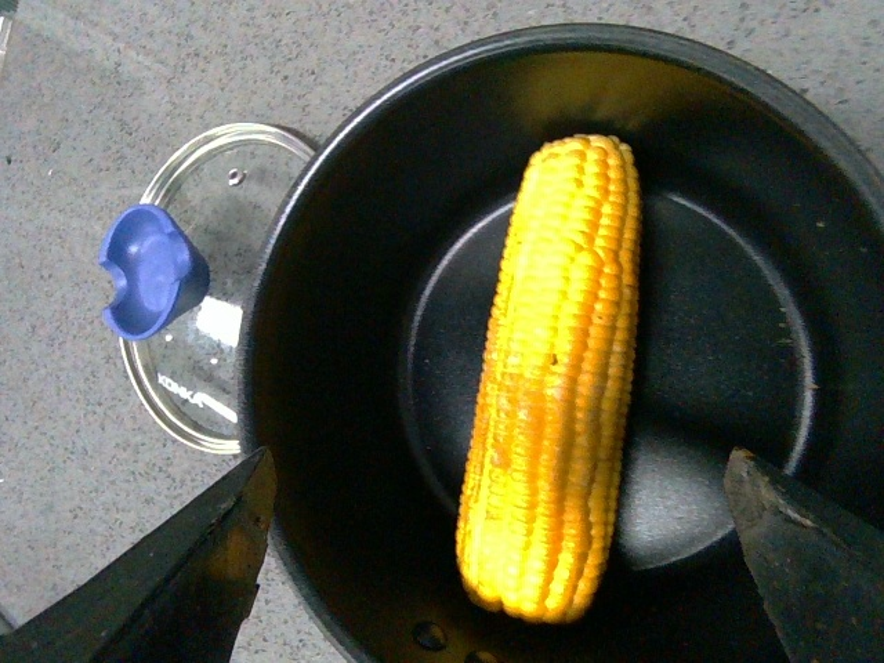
How long do you think the cob is? I make the cob about 15.3 cm.
Grasp planning: width of the cob? Somewhere near 4.8 cm.
The cob is how far from the camera? That's 16.6 cm.
